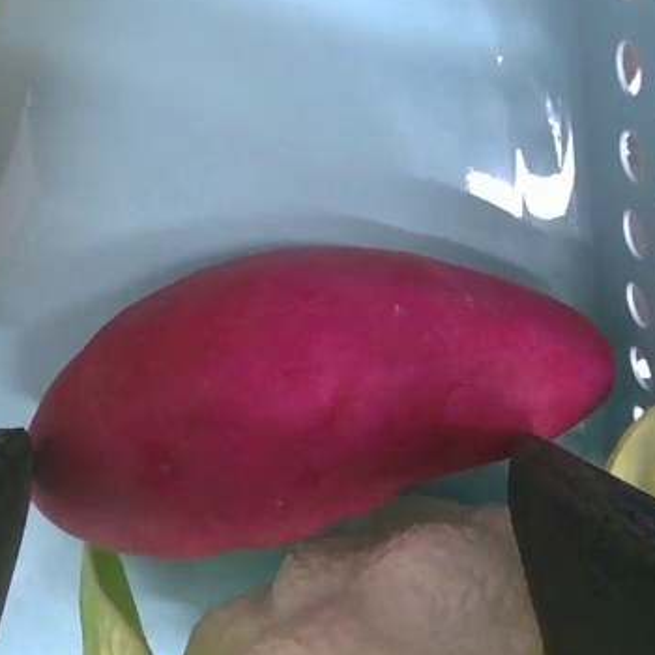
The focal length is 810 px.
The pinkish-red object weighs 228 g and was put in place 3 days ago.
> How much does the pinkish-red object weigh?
The pinkish-red object weighs 228 g.
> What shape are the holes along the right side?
Round or oval
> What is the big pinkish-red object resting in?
It is resting in a light blue container.
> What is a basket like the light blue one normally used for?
It is normally used for holding or carrying things such as fruit and vegetables.
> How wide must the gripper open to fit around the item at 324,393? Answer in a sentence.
That'd be about 51 mm.
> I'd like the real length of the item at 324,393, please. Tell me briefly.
Maybe 102 mm.
